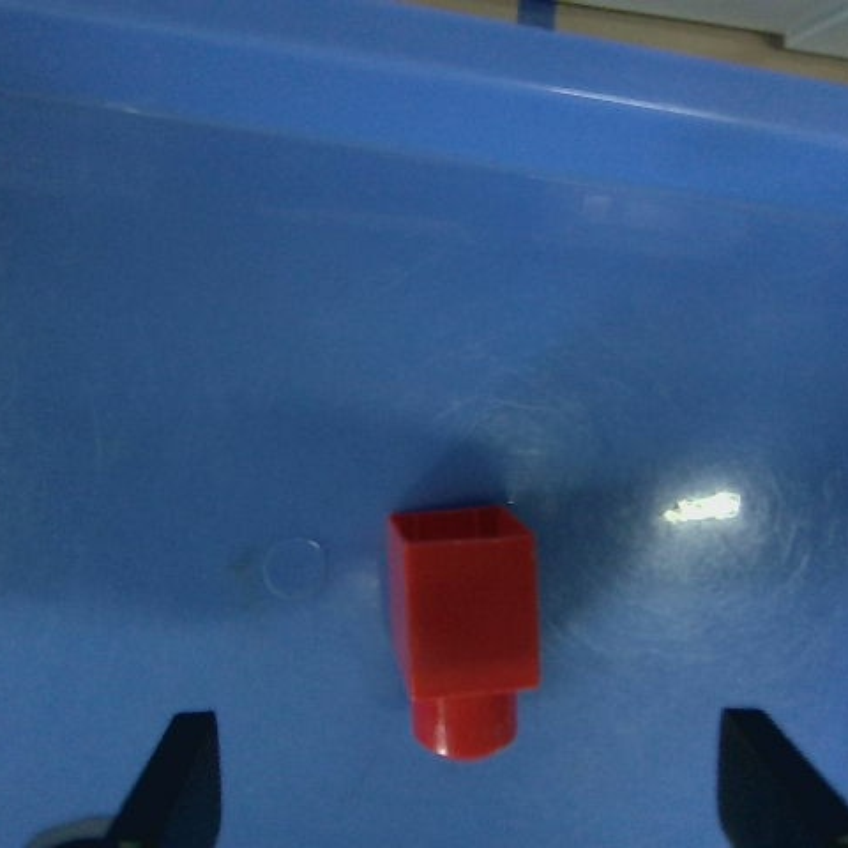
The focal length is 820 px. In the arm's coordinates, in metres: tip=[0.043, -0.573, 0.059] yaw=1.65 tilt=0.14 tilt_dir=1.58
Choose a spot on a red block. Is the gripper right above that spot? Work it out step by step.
Red block: at (461, 564)
Going straight down, the gripper lands at: (445, 661)
Error right in the image ≈ 0.004 m
Error up in the image ≈ 0.023 m
Image right, in the arm's axes = (cos(yaw), sin(yaw)) = (cos(1.65), sin(1.65)) = (-0.079, 0.997)
Image up, in the arm's axes = (-sin(yaw), cos(yaw)) = (-0.997, -0.079)
Move = error right · image right + error up · image up = 0.004 · (-0.079, 0.997) + 0.023 · (-0.997, -0.079) = (-0.023, 0.002) m
New position = tip + move = (0.043, -0.573) + (-0.023, 0.002) = (0.020, -0.571) m
Length of the move = √((-0.023)² + 0.002²) = 0.023 m
Lined up (within 0.02 m)? 0.023 ≥ 0.02, so no
